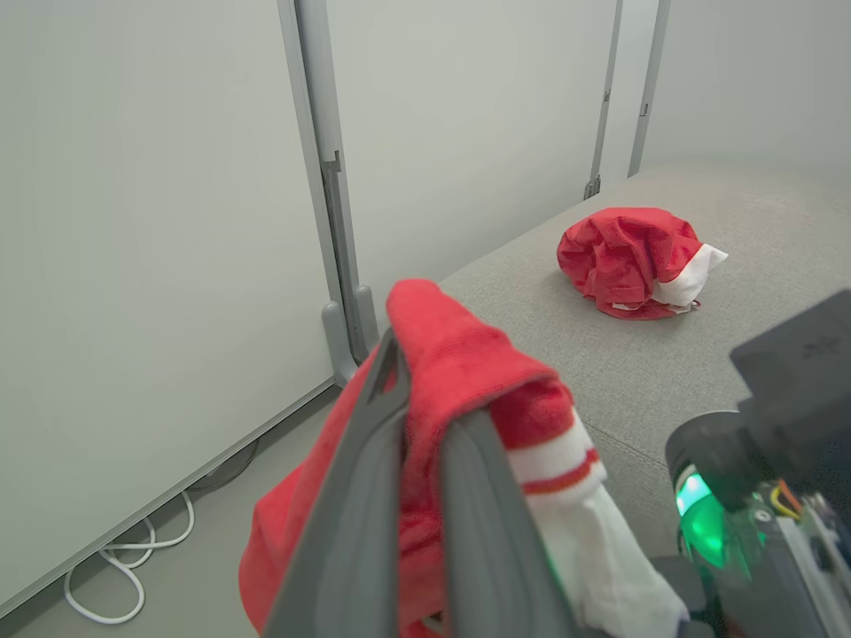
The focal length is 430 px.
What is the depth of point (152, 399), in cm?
59.2
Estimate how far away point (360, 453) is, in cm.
6.7
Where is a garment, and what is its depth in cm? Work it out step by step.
Position in the image: (632, 255)
Opposite edges: (604, 311), (666, 211)
Apparent span = √((666 - 604)² + (311 - 211)²) = 118 px
Actual span ≈ 12.3 cm
Depth = focal length · actual span / apparent span = 430 · 12.3 / 118 = 44.8 cm
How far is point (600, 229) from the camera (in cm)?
44.4
